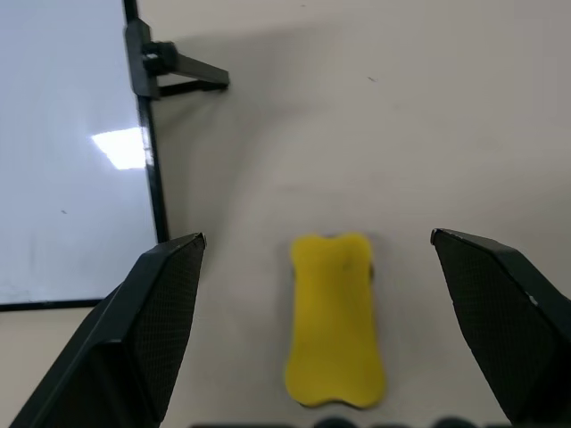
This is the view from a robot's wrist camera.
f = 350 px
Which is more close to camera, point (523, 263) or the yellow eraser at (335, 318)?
point (523, 263)
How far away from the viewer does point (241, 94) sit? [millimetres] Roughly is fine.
200 mm
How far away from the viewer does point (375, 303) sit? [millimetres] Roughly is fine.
169 mm
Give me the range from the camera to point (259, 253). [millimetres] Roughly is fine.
185 mm
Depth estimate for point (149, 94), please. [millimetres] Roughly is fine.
144 mm
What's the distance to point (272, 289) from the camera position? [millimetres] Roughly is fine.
182 mm
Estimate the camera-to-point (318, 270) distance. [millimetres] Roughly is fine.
160 mm
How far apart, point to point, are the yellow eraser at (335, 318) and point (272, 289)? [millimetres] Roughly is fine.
39 mm
